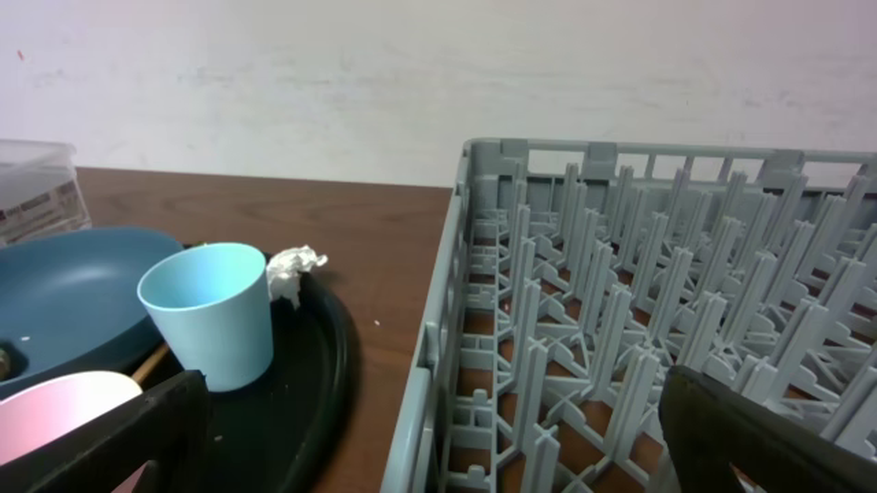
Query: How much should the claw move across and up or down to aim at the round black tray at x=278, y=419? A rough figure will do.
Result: 10 centimetres to the left, 15 centimetres down
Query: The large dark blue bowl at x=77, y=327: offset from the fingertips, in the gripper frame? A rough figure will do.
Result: 30 centimetres to the left, 14 centimetres down, 23 centimetres forward
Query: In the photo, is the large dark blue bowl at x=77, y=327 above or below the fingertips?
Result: above
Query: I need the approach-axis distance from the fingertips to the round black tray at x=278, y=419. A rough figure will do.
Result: 14 centimetres
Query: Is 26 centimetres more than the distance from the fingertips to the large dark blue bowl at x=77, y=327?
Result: no
